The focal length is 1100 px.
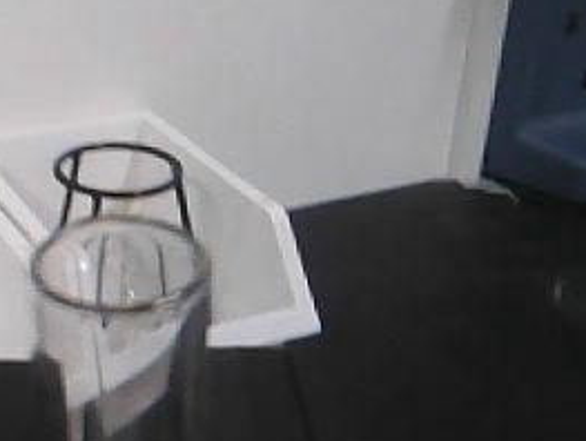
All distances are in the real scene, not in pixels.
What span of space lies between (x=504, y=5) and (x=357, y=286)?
28.9 cm

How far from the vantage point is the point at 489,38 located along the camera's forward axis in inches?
38.09

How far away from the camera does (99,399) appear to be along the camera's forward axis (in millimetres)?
94

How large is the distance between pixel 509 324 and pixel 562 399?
8.6 centimetres

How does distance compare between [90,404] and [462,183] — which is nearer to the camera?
[90,404]

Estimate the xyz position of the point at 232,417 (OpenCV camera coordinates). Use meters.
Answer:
(-0.005, 0.018, 0.100)

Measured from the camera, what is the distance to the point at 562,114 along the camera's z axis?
3.395 feet

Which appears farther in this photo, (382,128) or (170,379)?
(382,128)

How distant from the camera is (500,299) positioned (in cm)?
83.4

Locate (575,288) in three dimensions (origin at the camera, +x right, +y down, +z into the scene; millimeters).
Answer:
(204, 49, 862)

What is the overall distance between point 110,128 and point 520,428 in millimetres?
337

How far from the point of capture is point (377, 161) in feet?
3.19

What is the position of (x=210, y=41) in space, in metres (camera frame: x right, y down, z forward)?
(-0.061, -0.135, 0.821)

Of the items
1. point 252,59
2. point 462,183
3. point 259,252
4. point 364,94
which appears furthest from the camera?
point 462,183

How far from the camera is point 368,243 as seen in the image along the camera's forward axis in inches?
35.18

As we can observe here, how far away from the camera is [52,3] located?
2.404 feet

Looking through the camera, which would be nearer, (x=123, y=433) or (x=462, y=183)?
(x=123, y=433)

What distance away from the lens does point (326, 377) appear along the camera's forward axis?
2.374 ft

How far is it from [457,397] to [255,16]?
0.32 metres

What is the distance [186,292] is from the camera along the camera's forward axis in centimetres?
9.9

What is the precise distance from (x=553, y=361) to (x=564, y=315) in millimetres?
65

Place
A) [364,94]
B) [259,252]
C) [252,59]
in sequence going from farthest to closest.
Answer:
1. [364,94]
2. [252,59]
3. [259,252]
